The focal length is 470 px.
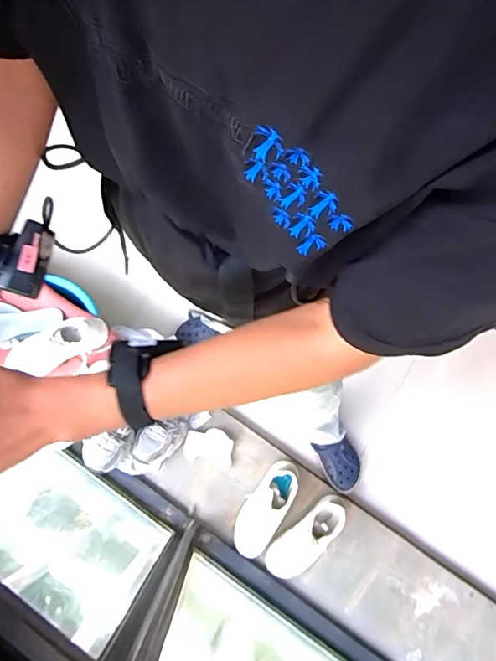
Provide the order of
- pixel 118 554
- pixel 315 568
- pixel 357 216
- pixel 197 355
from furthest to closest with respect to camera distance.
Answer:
pixel 315 568
pixel 118 554
pixel 197 355
pixel 357 216

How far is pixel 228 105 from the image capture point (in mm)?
226

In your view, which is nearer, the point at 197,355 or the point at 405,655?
the point at 197,355

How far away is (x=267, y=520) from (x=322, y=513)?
146 millimetres

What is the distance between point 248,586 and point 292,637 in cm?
15.4

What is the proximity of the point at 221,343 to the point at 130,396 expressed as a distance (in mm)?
86

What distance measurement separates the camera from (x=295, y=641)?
122.5 cm

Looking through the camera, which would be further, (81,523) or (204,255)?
(81,523)

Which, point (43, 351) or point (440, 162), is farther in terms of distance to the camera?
point (43, 351)

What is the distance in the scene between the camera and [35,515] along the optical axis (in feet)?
3.841

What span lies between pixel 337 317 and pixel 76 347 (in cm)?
102.1

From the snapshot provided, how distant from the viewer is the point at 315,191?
0.785 ft

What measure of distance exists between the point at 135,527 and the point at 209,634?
30.1 centimetres

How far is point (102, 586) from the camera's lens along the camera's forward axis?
1.152m

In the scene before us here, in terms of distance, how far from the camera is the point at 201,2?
0.182m

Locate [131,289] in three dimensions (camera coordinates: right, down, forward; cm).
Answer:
(-35.1, -12.9, 144.1)

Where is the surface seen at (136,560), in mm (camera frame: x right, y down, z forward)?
(-263, 542, 1200)

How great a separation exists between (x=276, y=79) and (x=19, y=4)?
0.174m

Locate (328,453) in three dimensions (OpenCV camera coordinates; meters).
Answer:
(0.228, 0.341, 1.369)

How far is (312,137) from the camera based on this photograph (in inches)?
8.32

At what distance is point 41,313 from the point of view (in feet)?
4.131

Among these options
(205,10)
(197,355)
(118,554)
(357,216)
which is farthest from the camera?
(118,554)

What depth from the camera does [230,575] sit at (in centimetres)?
128.7
